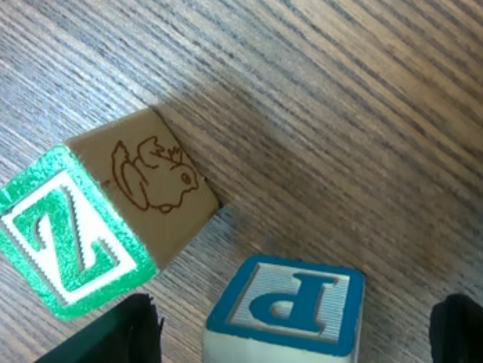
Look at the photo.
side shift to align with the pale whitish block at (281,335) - left: 3 mm
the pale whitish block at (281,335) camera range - 84 mm
